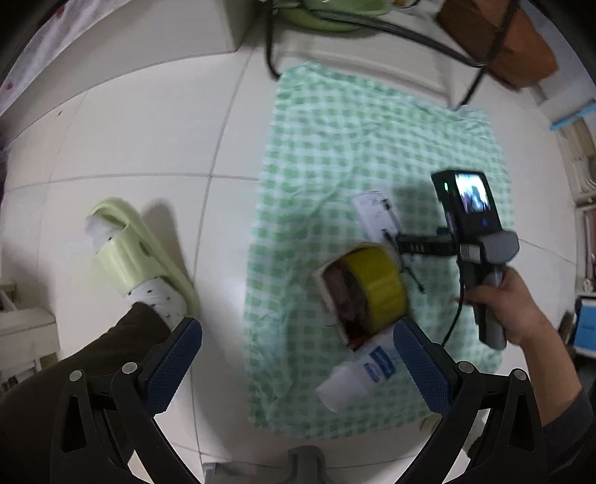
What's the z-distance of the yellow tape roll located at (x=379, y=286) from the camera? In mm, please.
231
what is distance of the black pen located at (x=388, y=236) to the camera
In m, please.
0.324
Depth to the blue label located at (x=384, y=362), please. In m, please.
0.204
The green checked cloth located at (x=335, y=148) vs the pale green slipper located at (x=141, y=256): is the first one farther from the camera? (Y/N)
Y
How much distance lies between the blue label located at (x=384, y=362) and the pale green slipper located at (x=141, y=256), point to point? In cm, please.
29.3
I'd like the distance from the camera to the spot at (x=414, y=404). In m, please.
0.326
